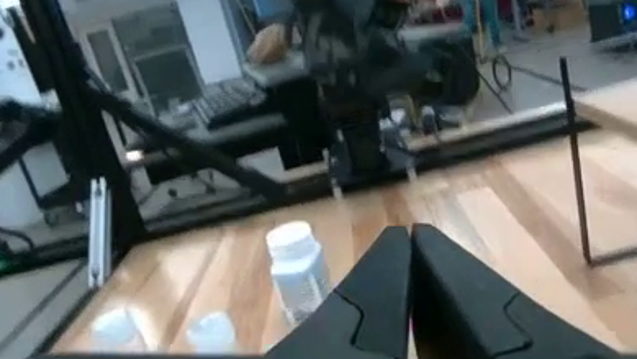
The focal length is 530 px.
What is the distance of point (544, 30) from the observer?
139.30 inches

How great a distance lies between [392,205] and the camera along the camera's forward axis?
26.36 inches

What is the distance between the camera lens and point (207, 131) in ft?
4.005

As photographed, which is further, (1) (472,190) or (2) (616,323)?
(1) (472,190)

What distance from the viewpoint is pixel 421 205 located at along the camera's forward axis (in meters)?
0.642

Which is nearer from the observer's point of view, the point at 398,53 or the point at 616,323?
the point at 616,323

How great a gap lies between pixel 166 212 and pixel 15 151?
1.128ft

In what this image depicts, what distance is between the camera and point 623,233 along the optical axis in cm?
45.6

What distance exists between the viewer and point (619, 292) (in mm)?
387

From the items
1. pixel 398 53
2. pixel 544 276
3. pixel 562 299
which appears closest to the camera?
pixel 562 299

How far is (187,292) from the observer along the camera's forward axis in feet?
1.980

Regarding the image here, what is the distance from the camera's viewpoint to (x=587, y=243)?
0.430m

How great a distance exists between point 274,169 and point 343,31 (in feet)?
2.052

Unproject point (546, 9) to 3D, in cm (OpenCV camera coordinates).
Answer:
(157.2, -117.5, 349.9)

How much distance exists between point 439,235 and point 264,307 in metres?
0.447

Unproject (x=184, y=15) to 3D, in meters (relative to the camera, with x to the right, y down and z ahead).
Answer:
(-0.859, -1.059, 3.459)

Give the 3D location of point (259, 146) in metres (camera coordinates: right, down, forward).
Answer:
(-0.124, -0.071, 1.154)

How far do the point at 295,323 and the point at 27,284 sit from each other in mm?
499

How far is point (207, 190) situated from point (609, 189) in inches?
24.05

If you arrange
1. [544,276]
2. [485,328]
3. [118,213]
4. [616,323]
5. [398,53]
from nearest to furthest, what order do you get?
[485,328]
[616,323]
[544,276]
[398,53]
[118,213]

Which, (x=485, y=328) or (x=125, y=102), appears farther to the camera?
(x=125, y=102)

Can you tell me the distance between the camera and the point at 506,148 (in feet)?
2.458

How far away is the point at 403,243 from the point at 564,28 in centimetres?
397.2
